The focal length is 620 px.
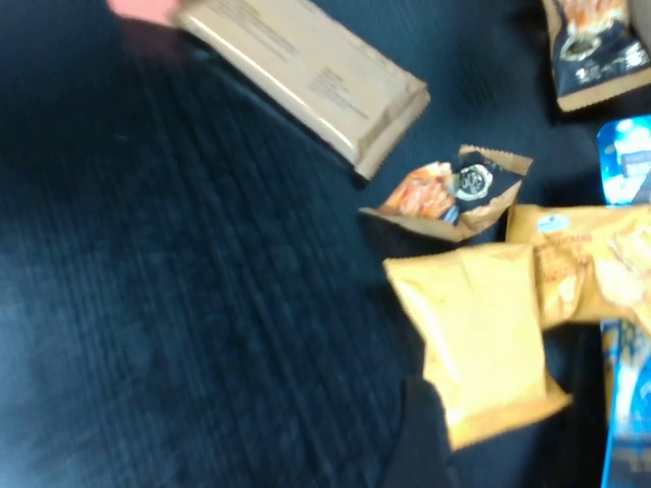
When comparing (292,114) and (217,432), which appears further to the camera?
(292,114)

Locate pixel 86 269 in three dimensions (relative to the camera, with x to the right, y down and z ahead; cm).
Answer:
(-11.0, 0.6, 28.8)

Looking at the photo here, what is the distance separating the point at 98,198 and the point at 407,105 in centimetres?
16.0

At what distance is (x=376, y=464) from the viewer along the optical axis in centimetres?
27.8

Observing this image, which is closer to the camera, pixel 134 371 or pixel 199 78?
pixel 134 371

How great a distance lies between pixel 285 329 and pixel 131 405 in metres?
0.076

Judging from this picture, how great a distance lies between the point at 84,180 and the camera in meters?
0.299

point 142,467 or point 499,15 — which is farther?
point 499,15

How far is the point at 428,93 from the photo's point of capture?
0.333 metres

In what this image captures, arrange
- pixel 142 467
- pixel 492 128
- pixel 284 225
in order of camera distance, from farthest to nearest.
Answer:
pixel 492 128, pixel 284 225, pixel 142 467

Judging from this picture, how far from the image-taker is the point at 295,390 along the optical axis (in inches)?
11.19

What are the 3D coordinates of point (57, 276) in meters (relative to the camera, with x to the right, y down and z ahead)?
(-0.122, 0.008, 0.286)

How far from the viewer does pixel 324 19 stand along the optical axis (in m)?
0.320

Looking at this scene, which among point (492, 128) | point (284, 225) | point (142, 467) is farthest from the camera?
point (492, 128)

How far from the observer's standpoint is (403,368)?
0.954ft

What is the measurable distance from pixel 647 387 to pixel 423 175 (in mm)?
138

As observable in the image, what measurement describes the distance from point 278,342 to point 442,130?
0.142 metres

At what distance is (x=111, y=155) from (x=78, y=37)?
6.8cm

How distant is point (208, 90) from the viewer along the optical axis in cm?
31.8

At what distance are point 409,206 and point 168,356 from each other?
132 mm

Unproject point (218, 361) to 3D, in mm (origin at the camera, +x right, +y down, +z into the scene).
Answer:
(-48, 48, 284)

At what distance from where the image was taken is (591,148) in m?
0.339

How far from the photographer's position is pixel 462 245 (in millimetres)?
314
